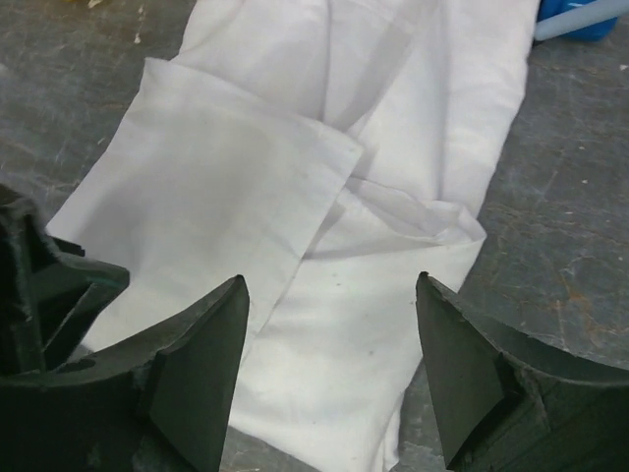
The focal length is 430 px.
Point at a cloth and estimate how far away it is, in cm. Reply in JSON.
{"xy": [293, 171], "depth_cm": 27.6}
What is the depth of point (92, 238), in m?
0.292
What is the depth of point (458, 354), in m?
0.101
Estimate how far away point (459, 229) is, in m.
0.261
